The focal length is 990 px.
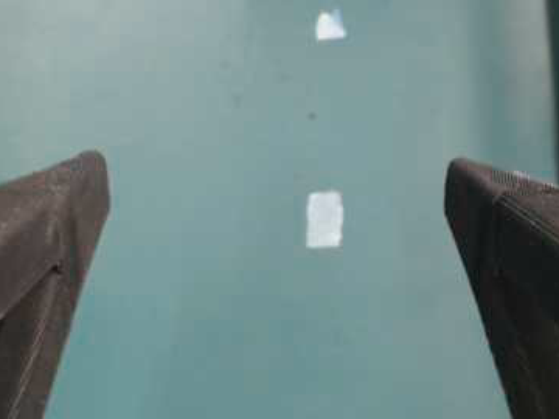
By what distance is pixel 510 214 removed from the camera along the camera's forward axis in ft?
0.428

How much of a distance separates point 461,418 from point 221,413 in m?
0.064

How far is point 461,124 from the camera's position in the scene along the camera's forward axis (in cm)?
31.3

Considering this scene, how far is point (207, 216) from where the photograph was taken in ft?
0.958

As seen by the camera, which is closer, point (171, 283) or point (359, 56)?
point (171, 283)

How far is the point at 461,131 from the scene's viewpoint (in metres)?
0.312

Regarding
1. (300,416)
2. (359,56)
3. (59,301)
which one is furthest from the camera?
(359,56)

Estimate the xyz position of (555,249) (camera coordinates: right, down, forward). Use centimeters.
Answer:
(3.2, 0.5, 11.5)

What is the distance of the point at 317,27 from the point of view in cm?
32.7

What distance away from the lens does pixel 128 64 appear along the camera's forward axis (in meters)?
0.315

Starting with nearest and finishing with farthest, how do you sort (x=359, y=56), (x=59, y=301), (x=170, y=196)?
1. (x=59, y=301)
2. (x=170, y=196)
3. (x=359, y=56)

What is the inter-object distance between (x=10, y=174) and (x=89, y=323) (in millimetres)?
54

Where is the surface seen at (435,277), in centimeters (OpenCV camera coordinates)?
(4.5, 1.9, 28.8)

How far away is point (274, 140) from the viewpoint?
30.5 cm

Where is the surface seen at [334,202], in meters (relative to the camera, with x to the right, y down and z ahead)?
(0.016, -0.002, 0.297)

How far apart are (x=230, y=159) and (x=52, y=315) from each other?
0.160 meters

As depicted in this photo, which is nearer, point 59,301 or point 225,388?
point 59,301

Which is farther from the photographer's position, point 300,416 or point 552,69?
point 552,69

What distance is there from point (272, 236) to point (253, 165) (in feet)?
0.081

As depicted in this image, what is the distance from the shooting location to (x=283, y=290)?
28.3cm

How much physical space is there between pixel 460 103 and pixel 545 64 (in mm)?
34

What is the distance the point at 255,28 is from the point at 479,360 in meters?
0.129

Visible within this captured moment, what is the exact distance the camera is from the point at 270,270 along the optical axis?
28.5 centimetres
